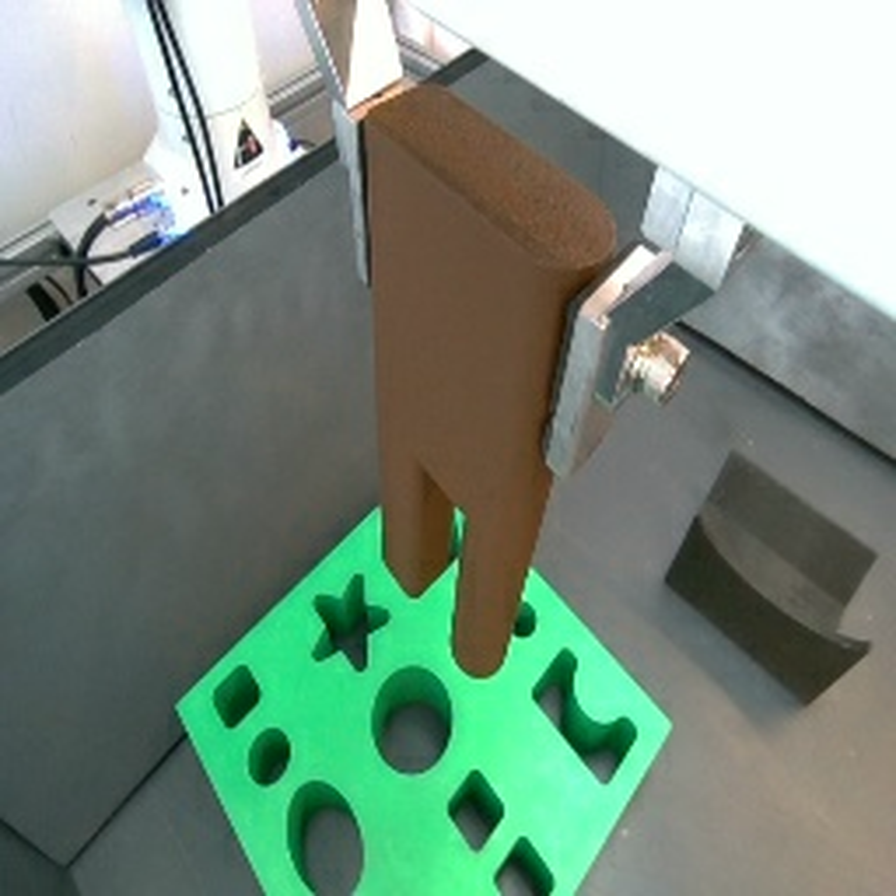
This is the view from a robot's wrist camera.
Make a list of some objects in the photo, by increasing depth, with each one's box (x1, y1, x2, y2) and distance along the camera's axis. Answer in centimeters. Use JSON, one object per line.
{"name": "green shape sorting board", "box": [178, 511, 672, 896], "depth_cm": 34.2}
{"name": "dark gray curved block", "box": [665, 455, 875, 704], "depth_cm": 45.3}

